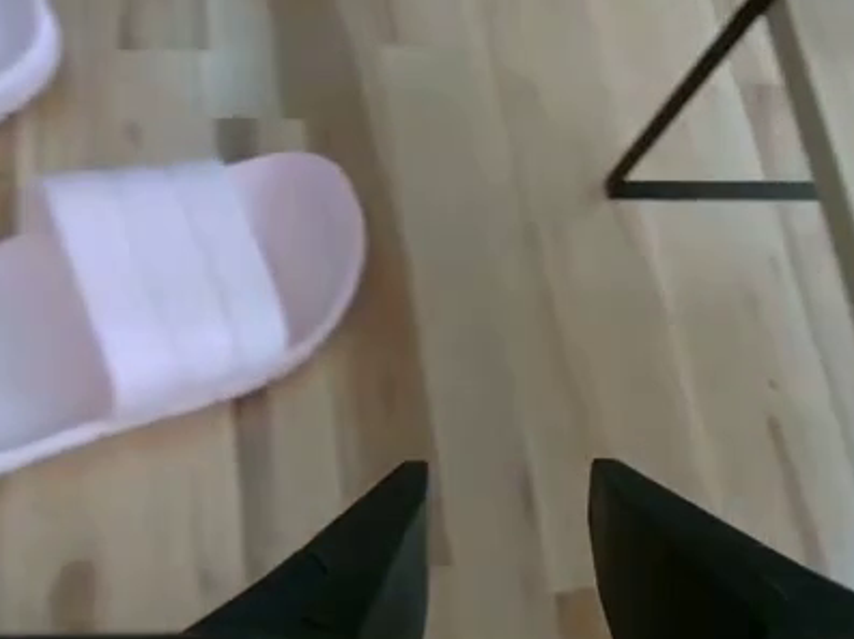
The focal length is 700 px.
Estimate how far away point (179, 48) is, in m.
0.35
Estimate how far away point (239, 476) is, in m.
0.30
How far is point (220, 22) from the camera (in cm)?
35.8
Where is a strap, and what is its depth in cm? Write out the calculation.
Pixel: (149, 226)
Edge pixels: (114, 172), (208, 392)
Size in the image = sqrt((208 - 114)^2 + (392 - 172)^2) = 239 px
True size: about 9.0 cm
Depth = focal length * true size / size in the image = 700 * 9.0 / 239 = 26.4 cm
